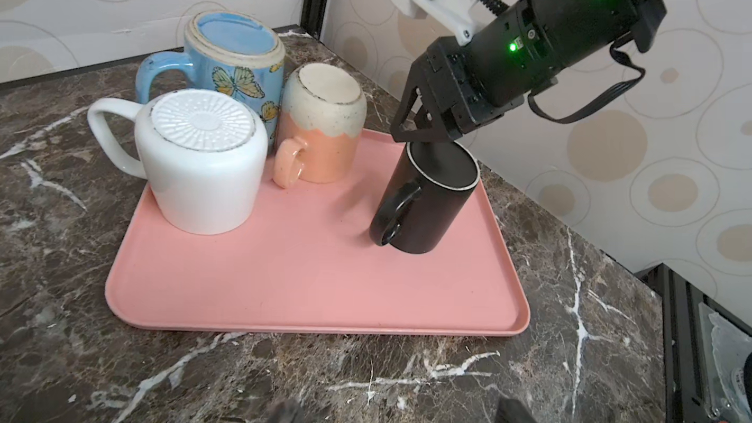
To reach the dark mug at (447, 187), does the pink tray at (295, 273) need to go left or right, judging by the image?
Answer: Right.
To get to the dark mug, does the pink tray at (295, 273) need to travel up or down in the frame?
Answer: Up.
